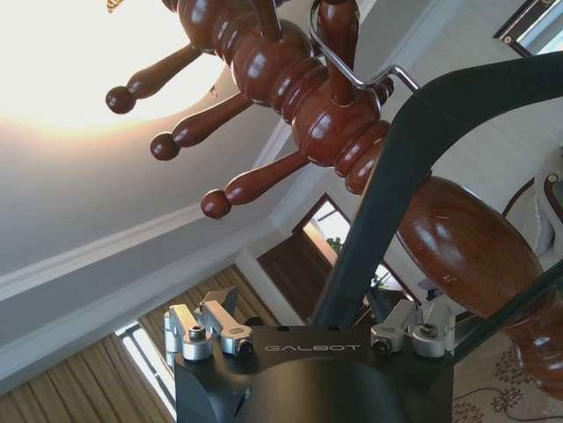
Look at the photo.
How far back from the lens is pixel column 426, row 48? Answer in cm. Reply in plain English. Pixel column 426, row 48 has a depth from the camera of 276.2 cm.
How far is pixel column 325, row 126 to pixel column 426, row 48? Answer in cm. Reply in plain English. The 3D distance between pixel column 325, row 126 and pixel column 426, row 48 comes to 299.0 cm.
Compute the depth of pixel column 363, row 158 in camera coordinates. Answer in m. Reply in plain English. The estimated depth of pixel column 363, row 158 from the camera is 0.278 m.
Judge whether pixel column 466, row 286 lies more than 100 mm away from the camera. yes
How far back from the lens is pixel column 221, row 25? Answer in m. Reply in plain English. From the viewpoint of this photo, pixel column 221, row 25 is 0.322 m away.
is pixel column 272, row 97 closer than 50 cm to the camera yes
